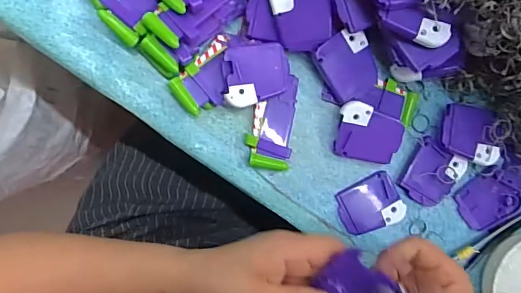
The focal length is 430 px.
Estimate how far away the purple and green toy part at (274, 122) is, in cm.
40.8
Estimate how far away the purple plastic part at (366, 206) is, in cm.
42.2
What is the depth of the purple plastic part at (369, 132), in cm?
41.2
